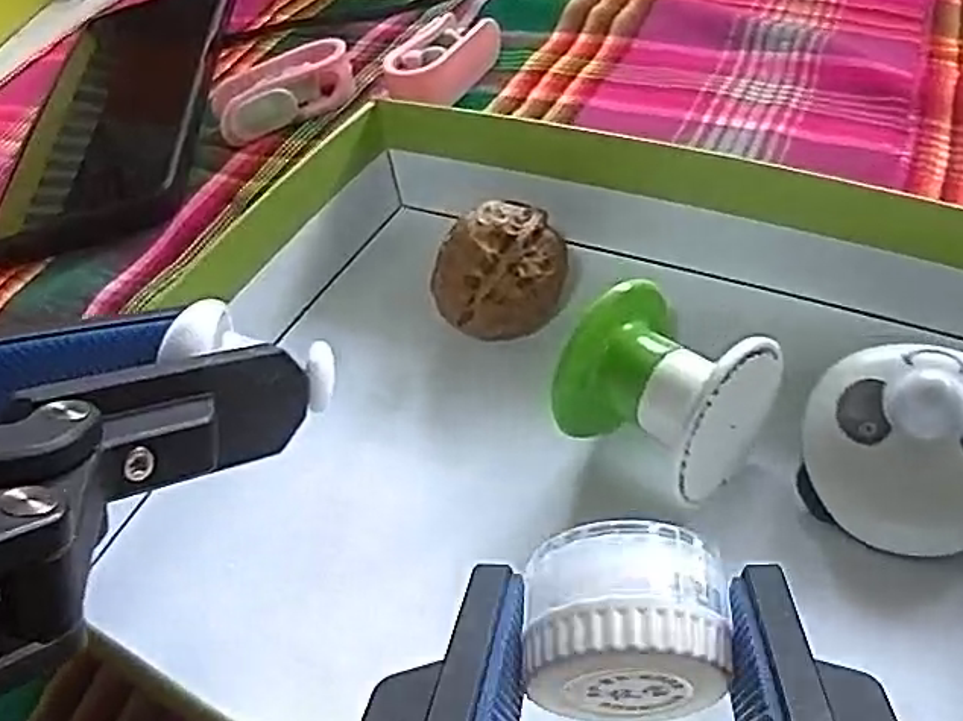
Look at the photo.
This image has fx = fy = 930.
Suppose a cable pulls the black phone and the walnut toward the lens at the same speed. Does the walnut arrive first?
Yes.
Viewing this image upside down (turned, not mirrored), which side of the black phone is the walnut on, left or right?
Left.
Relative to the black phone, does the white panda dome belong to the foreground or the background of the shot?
The foreground.
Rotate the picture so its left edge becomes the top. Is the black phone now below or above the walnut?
Above.
